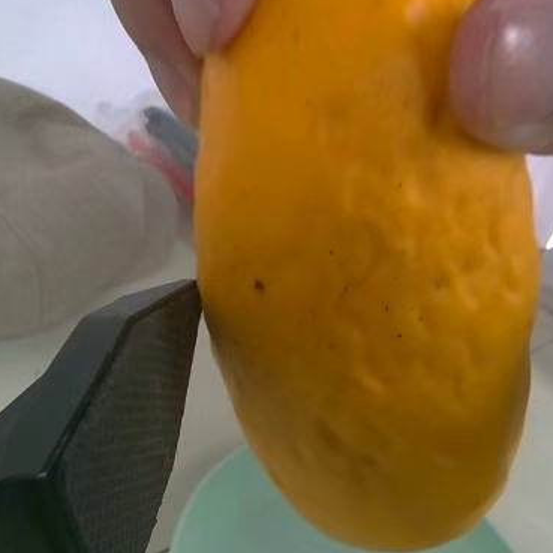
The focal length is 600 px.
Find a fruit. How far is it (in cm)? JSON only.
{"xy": [369, 240], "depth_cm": 7.2}
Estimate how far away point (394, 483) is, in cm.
8.4
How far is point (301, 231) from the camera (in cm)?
7.5
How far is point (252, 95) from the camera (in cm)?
7.5
